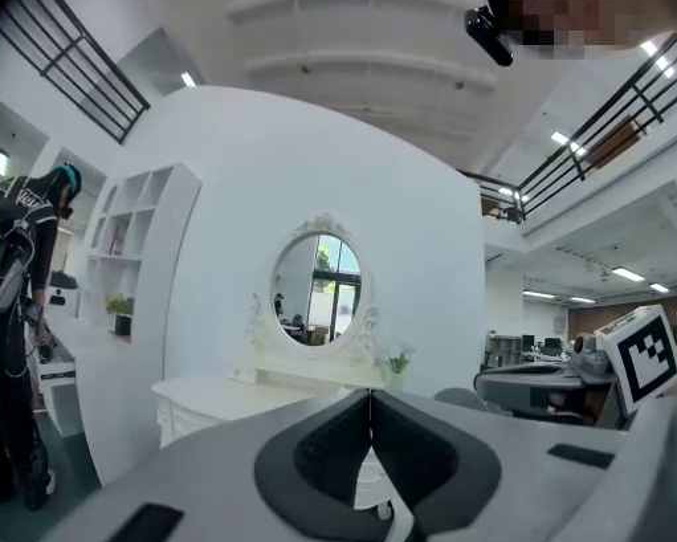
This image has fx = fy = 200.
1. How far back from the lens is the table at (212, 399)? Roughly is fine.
About 0.6 m.
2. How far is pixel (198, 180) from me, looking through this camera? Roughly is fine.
About 1.3 m.
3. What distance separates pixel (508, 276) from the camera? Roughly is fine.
About 3.7 m.
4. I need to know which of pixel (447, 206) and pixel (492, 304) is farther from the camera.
Pixel (492, 304).
